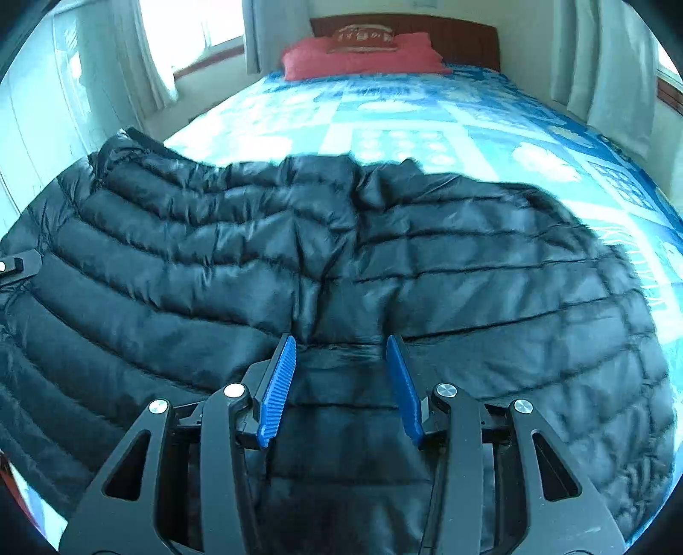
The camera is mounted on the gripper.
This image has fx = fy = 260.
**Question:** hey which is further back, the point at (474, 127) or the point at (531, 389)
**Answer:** the point at (474, 127)

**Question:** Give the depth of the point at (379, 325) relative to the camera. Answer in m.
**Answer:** 0.143m

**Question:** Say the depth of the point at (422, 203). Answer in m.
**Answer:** 0.185m

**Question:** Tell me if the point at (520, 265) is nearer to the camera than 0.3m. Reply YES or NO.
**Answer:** YES

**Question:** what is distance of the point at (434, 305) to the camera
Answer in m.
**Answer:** 0.144m

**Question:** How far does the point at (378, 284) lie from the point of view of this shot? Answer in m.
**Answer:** 0.154m

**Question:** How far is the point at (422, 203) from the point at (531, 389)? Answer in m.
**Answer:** 0.147m

